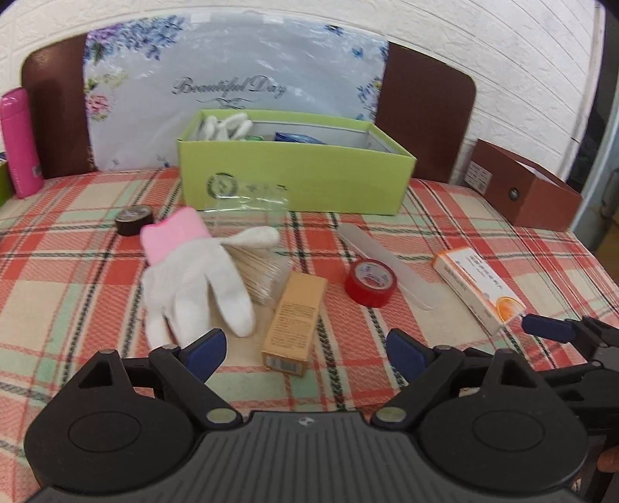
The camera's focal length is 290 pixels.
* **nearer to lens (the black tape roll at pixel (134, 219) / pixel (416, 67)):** the black tape roll at pixel (134, 219)
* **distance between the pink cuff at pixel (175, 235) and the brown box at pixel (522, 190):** 554 mm
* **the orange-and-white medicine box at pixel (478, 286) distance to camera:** 272 mm
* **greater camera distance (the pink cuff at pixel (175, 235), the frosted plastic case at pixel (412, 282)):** the frosted plastic case
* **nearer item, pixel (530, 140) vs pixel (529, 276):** pixel (529, 276)
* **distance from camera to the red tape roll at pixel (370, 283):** 251 mm
